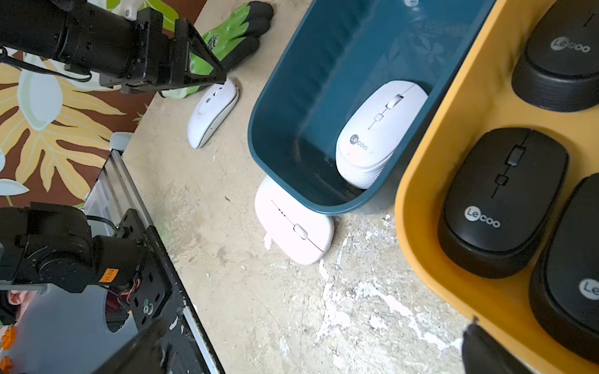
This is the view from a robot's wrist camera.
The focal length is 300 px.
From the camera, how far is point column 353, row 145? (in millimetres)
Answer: 260 mm
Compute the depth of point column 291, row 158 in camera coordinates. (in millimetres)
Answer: 325 mm
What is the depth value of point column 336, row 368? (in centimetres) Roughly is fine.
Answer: 26 cm
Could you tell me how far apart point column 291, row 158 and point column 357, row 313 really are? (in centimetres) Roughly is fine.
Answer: 15 cm
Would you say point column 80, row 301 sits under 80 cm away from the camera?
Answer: Yes
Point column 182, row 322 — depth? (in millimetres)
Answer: 388 mm
